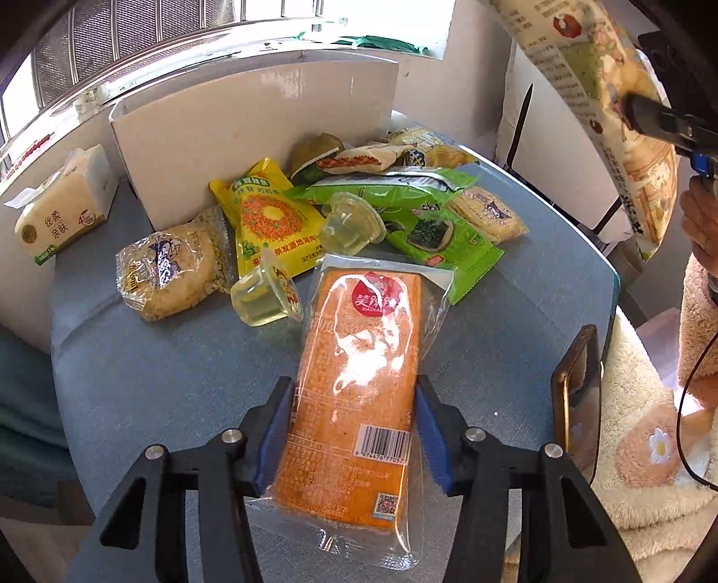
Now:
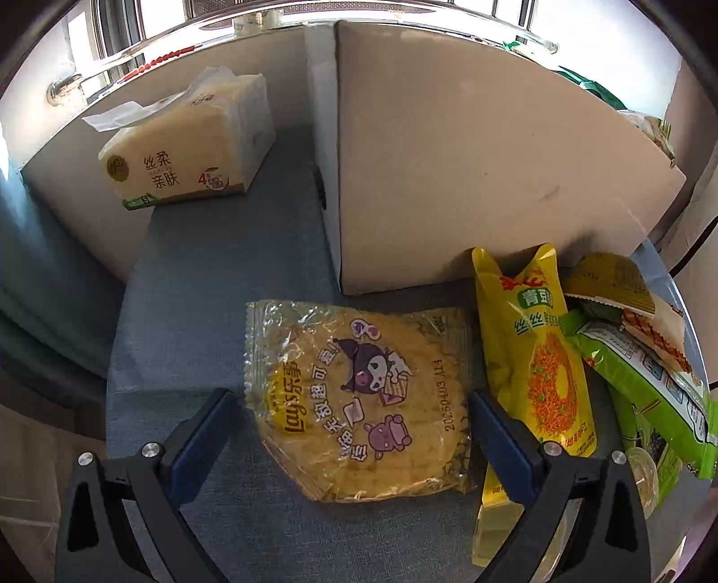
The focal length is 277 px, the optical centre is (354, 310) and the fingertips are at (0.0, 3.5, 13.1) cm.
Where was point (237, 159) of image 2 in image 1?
[97, 201]
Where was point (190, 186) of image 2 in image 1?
[74, 228]
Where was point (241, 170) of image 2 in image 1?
[100, 207]
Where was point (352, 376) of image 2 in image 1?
[156, 256]
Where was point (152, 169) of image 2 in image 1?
[50, 226]
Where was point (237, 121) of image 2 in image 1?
[91, 178]
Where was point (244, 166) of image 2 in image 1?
[102, 204]
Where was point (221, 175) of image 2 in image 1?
[90, 214]
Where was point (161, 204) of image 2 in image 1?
[59, 251]
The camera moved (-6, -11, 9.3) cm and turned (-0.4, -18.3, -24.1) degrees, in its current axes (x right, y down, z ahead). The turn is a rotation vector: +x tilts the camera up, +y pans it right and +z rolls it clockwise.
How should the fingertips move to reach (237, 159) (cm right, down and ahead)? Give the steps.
Same point in image 1: (97, 201)
Lens distortion: too large to triangulate
Estimated depth ~ 15.8 cm
Right of the camera ~ -8.1 cm
Down from the camera ~ -10.4 cm
Offset = (right, down, depth) - fingertips = (-8.1, -10.4, 15.8) - (0.0, 3.5, 13.1) = (-8.1, -13.9, 2.7) cm
Between the fingers? no
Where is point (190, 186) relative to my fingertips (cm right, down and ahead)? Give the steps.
Same point in image 1: (74, 228)
Lens distortion: too large to triangulate
Estimated depth ~ 16.7 cm
Right of the camera ~ -12.4 cm
Down from the camera ~ -9.4 cm
Offset = (right, down, depth) - fingertips = (-12.4, -9.4, 16.7) - (0.0, 3.5, 13.1) = (-12.4, -12.9, 3.6) cm
Between the fingers? no
